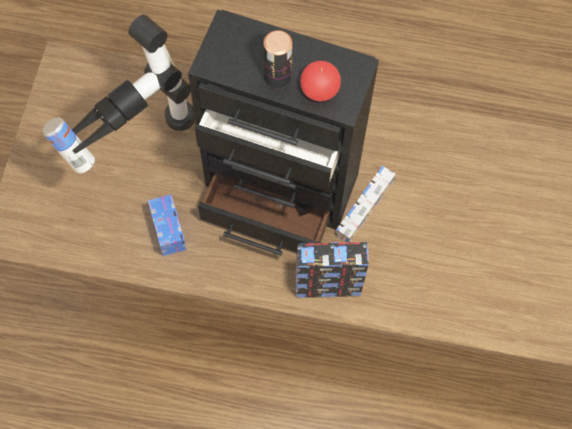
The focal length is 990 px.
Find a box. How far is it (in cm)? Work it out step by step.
Location: (167, 225)
Opposite edges: (159, 198), (175, 252)
Size in the image = √((175 - 159)² + (252 - 198)²) = 56 px
True size ≈ 13.5 cm
Distance = focal length × true size / size in the image = 990 × 13.5 / 56 = 238.7 cm
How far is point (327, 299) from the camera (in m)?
2.364
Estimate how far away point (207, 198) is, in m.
2.374
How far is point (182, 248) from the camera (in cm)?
239.0
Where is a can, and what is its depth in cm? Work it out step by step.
Location: (67, 145)
Opposite edges: (48, 122), (89, 169)
Size in the image = √((89 - 48)² + (169 - 122)²) = 62 px
True size ≈ 13.9 cm
Distance = focal length × true size / size in the image = 990 × 13.9 / 62 = 222.0 cm
